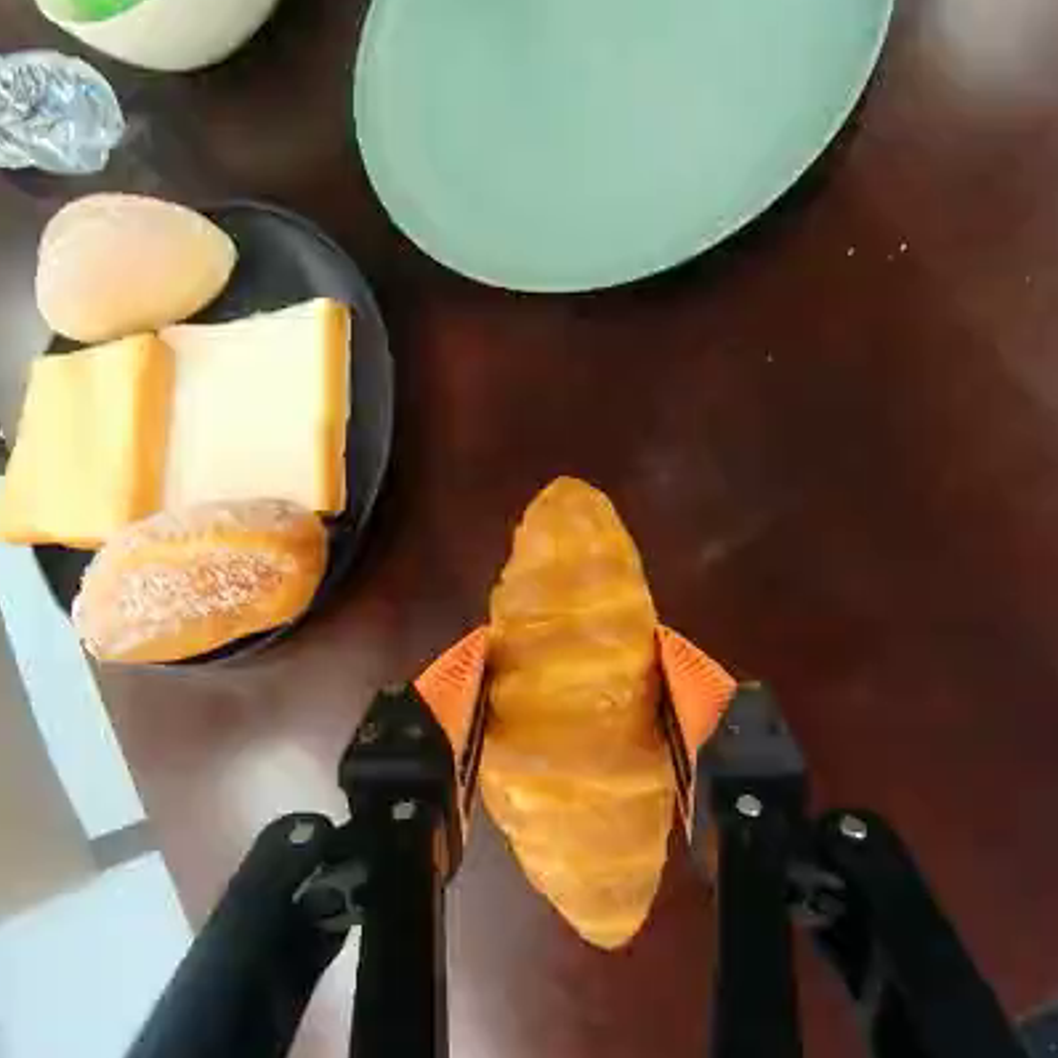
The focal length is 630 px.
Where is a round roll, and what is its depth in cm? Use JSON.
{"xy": [195, 578], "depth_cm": 26.7}
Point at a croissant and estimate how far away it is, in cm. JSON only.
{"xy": [575, 772], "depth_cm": 17.0}
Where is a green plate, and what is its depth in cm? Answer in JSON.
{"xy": [604, 78], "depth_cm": 29.9}
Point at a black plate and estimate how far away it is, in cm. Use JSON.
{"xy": [291, 264], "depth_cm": 34.0}
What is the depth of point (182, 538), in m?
0.28
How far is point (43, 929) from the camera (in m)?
1.31
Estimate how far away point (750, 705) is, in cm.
14.3
